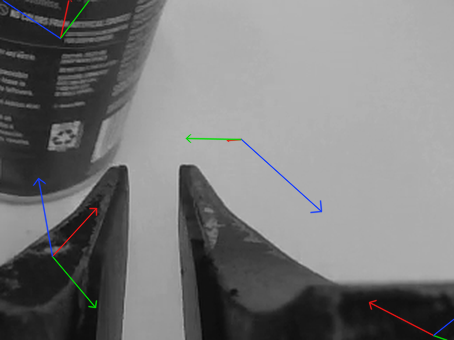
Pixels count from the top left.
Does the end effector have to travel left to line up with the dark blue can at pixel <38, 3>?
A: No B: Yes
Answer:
B
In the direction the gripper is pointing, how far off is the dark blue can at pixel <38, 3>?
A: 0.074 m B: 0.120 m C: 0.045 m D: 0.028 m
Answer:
D
